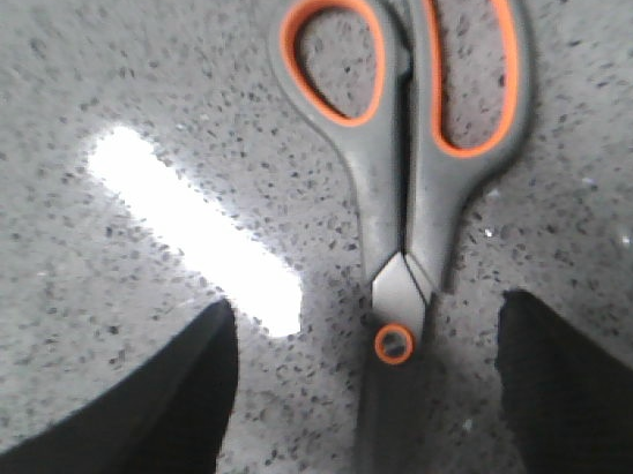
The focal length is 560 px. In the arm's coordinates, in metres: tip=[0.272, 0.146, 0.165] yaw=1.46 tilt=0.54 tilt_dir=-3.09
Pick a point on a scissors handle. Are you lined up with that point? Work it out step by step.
Scissors handle: pixel (447, 171)
Spot straight below the gripper: (392, 323)
Error right in the image ≈ 0.018 m
Error up in the image ≈ 0.043 m
Image right, in the arm's axes = (cos(yaw), sin(yaw)) = (cos(1.46), sin(1.46)) = (0.111, 0.994)
Image up, in the arm's axes = (-sin(yaw), cos(yaw)) = (-0.994, 0.111)
Move = error right · image right + error up · image up = 0.018 · (0.111, 0.994) + 0.043 · (-0.994, 0.111) = (-0.041, 0.023) m
Goal = tip + move = (0.272, 0.146) + (-0.041, 0.023) = (0.231, 0.169) m
Length of the move = √((-0.041)² + 0.023²) = 0.047 m
Lined up (within 0.02 m)? 0.047 ≥ 0.02, so no
